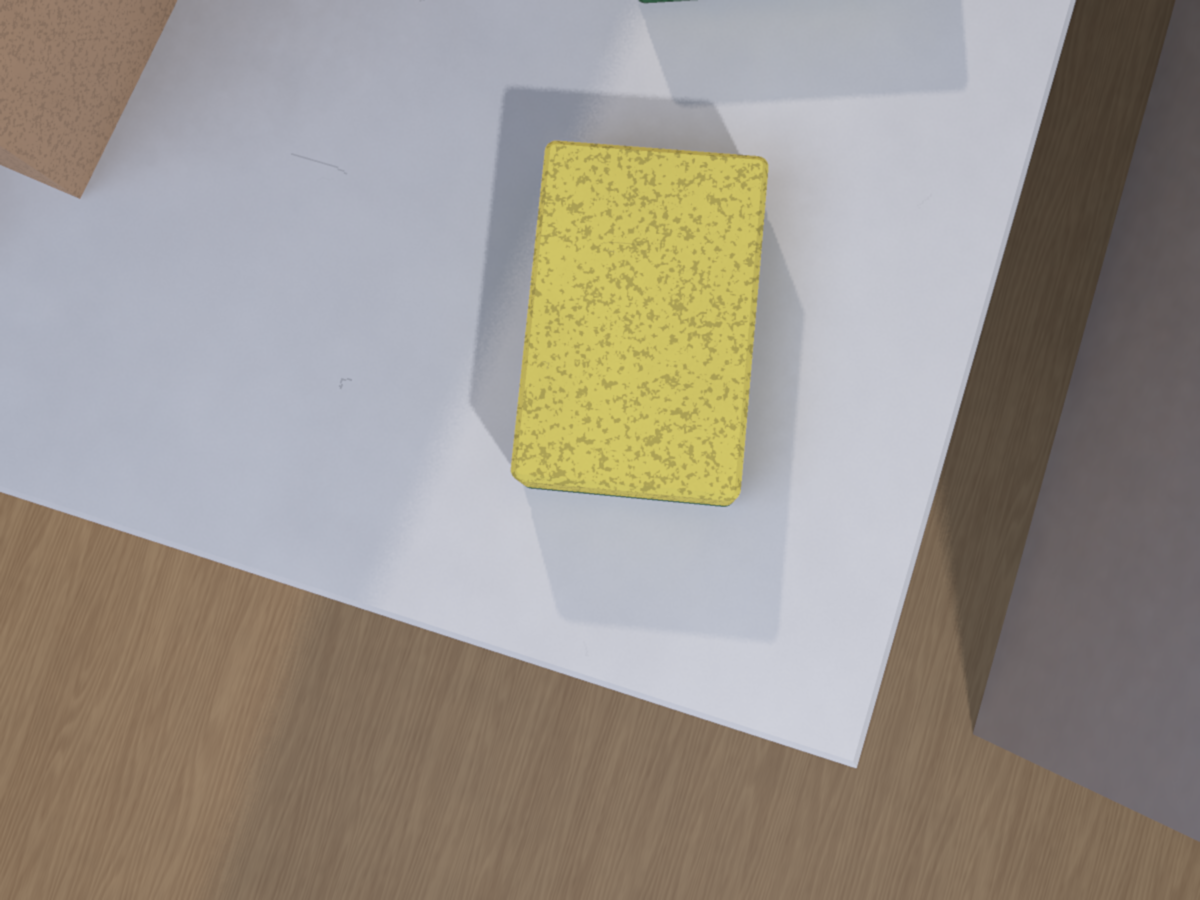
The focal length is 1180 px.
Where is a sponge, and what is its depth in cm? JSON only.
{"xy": [641, 323], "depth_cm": 36.4}
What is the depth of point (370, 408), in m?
0.397
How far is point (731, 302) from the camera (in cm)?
36.3
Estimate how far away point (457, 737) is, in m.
1.182
